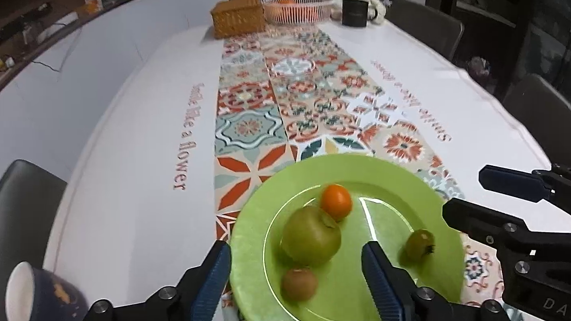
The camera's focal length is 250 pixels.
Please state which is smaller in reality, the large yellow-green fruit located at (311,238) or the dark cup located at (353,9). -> large yellow-green fruit
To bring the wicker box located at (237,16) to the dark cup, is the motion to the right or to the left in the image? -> right
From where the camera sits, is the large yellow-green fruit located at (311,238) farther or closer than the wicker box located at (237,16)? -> closer
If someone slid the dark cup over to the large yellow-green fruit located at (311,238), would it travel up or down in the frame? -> down
